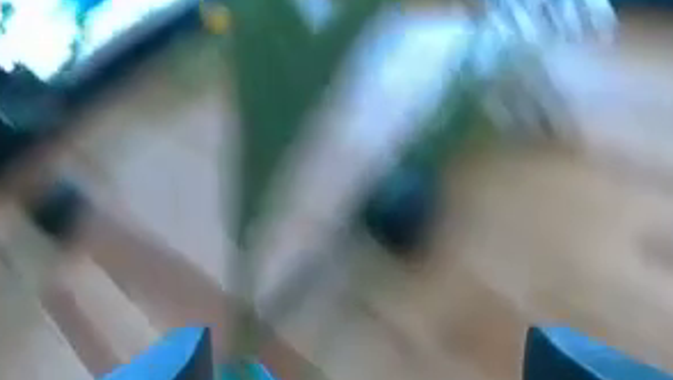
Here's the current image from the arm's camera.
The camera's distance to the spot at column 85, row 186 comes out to 59 cm.
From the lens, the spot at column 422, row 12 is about 63 cm away.
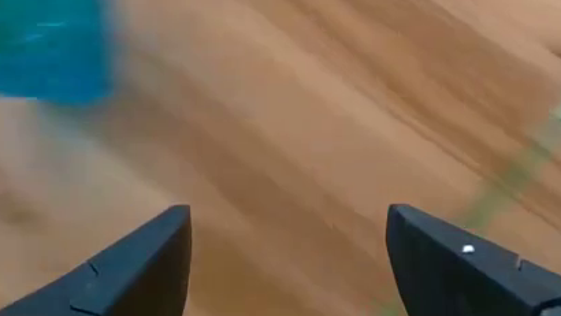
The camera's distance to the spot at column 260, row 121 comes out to 23 cm.
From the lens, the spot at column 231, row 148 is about 22 cm away.
